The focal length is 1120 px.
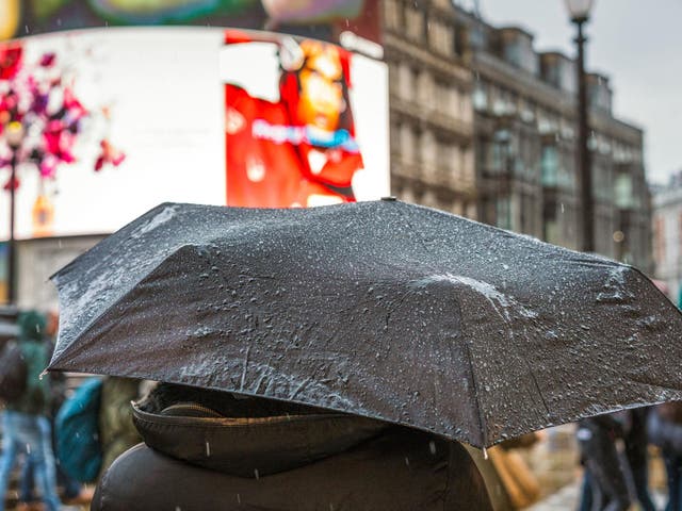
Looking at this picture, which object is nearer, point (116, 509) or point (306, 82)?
point (116, 509)

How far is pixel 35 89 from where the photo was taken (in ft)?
106

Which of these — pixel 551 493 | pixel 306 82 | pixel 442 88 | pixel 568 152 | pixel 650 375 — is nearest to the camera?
pixel 650 375

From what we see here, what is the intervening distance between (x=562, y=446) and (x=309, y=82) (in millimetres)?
18230

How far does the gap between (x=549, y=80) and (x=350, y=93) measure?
31.5 m

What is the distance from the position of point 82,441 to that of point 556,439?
41.8 ft

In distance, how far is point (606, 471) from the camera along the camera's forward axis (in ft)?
24.8

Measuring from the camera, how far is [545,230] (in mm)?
57344

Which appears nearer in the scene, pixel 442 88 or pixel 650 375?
pixel 650 375

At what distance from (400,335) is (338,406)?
0.21m

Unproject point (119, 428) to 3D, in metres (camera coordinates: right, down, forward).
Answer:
(-1.05, 0.82, 5.32)

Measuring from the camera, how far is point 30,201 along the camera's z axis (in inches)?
1267

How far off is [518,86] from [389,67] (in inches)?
639

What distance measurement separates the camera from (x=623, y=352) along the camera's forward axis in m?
2.65

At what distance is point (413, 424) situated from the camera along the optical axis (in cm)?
218

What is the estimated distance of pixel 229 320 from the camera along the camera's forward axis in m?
2.46

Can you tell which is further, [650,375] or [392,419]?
[650,375]

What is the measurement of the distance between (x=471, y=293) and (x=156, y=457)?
2.57 ft

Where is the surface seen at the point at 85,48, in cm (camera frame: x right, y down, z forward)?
(-748, -608, 3275)

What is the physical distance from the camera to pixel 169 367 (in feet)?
7.91

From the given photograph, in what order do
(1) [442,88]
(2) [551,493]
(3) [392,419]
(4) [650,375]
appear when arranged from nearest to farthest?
(3) [392,419] < (4) [650,375] < (2) [551,493] < (1) [442,88]

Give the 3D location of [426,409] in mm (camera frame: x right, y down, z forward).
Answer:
(169, 303, 2199)

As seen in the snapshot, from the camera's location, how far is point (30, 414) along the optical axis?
9.17 metres
